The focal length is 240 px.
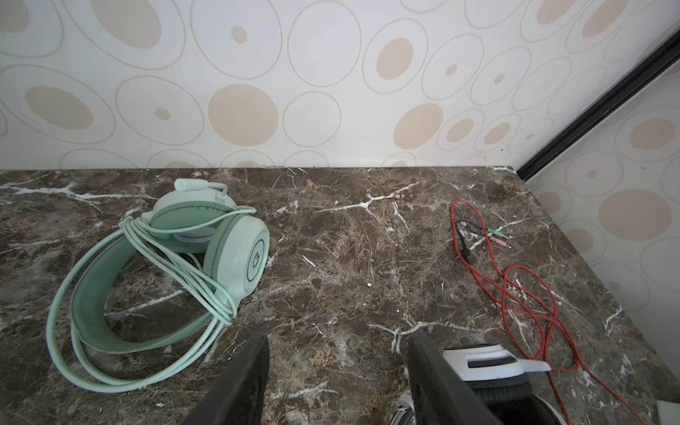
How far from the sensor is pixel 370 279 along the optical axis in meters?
0.39

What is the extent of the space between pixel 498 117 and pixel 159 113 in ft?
2.10

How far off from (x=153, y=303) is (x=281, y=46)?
0.35 meters

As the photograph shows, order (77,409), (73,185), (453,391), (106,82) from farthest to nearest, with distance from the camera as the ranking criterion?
(73,185), (106,82), (77,409), (453,391)

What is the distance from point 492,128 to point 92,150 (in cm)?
75.4

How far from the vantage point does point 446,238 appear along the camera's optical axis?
47.7 centimetres

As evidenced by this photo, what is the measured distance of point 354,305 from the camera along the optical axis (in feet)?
1.18

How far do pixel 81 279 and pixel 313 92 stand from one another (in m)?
0.36

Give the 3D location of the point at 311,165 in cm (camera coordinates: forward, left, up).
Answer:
(49.6, 5.3, 9.2)

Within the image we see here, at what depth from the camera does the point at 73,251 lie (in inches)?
12.24

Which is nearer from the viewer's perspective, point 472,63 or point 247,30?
point 247,30

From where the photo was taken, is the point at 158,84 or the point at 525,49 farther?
the point at 525,49

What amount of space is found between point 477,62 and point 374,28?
203 mm

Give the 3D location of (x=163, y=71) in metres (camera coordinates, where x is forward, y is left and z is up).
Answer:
(0.305, 0.223, 0.169)

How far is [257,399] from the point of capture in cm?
8.1

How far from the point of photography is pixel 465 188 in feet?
1.89

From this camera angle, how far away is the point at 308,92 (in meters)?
0.38

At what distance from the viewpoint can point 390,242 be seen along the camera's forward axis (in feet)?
1.44

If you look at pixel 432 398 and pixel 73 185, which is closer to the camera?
pixel 432 398

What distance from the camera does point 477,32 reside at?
36.2 cm

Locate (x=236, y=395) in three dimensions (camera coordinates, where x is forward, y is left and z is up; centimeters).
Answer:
(6.2, 2.6, -4.5)

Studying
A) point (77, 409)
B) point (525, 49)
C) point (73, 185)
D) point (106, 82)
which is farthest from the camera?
point (525, 49)

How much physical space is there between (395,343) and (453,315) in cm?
11.6
